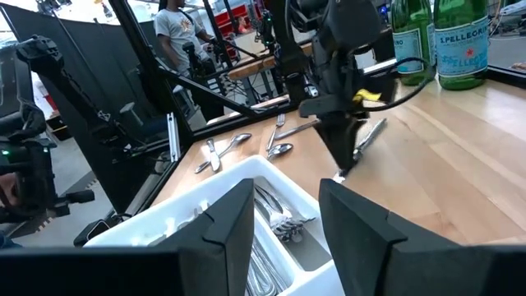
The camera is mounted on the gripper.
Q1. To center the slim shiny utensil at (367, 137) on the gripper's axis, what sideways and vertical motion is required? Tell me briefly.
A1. Move 179 mm to the right and 97 mm down.

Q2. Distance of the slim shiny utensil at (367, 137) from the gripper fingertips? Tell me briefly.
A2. Close to 417 mm.

